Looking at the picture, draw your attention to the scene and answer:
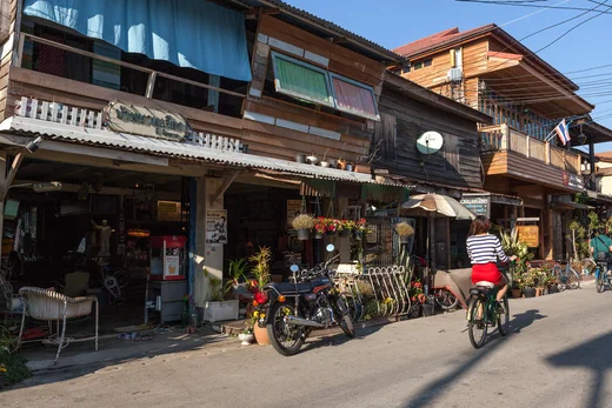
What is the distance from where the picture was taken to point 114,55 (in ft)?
29.2

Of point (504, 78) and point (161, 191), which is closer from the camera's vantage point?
point (161, 191)

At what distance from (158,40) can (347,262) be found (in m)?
6.50

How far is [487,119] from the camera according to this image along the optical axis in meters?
17.8

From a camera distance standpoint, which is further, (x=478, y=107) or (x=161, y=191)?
(x=478, y=107)

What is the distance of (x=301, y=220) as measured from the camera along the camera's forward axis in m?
9.26

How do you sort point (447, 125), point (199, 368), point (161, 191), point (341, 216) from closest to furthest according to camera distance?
point (199, 368), point (341, 216), point (161, 191), point (447, 125)

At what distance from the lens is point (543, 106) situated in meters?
22.2

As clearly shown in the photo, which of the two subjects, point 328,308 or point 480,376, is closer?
point 480,376

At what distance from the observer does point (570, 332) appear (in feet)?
27.2

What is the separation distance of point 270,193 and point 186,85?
400 centimetres

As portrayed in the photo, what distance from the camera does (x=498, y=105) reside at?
20.0m

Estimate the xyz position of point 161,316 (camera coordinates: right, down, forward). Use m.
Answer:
(-2.72, 2.14, 9.26)

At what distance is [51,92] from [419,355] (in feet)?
21.9

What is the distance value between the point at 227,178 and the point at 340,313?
10.8 ft

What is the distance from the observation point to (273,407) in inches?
187

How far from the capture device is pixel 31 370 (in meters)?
6.22

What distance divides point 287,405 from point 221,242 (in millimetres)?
5238

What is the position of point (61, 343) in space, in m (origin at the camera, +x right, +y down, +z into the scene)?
(-3.33, 1.91, 6.73)

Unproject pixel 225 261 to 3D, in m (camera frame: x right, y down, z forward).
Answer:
(-2.17, 1.56, 13.16)

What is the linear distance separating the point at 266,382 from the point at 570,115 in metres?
24.2

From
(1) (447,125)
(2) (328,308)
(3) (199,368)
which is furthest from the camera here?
(1) (447,125)

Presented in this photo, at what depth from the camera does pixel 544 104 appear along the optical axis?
21.8 metres
